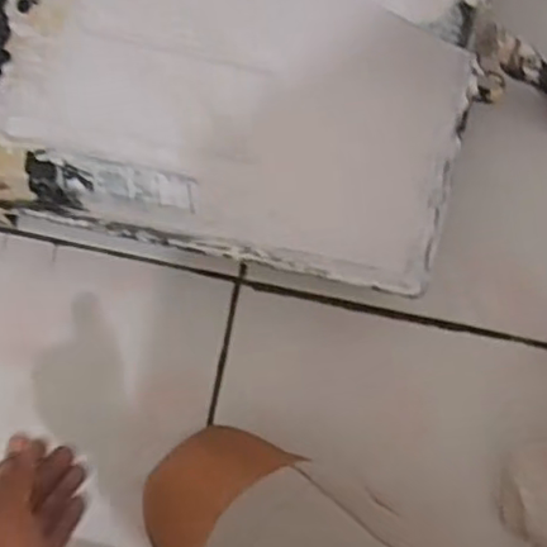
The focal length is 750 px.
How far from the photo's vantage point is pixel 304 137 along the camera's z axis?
0.54m

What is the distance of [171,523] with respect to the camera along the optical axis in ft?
1.64

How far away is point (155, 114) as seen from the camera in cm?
54.2

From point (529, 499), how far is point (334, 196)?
10.14 inches

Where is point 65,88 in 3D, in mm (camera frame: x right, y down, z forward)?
(-150, -133, 547)

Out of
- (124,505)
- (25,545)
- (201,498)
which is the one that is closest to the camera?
(25,545)

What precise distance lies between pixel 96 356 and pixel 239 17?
0.901 ft

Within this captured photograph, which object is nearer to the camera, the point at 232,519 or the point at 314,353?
the point at 232,519

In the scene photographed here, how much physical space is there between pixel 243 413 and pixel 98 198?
7.62 inches

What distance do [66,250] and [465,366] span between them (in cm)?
32.1

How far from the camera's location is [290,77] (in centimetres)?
53.5

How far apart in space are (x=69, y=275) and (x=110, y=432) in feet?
0.41

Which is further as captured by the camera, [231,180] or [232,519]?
[231,180]

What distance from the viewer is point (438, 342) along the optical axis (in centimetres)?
58.1

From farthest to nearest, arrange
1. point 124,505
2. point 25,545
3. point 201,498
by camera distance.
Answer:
1. point 124,505
2. point 201,498
3. point 25,545

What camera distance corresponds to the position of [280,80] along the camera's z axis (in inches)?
21.10

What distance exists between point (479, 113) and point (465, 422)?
0.771 ft

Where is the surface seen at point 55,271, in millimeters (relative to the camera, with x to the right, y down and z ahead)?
(-168, -1, 586)

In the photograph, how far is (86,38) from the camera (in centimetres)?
54.7

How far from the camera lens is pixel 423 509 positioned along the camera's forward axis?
1.863 feet

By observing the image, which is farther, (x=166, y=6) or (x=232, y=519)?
(x=166, y=6)

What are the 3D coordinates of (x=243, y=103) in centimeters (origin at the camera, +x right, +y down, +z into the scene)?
(-2.1, -12.1, 53.8)

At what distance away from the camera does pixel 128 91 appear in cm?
54.2
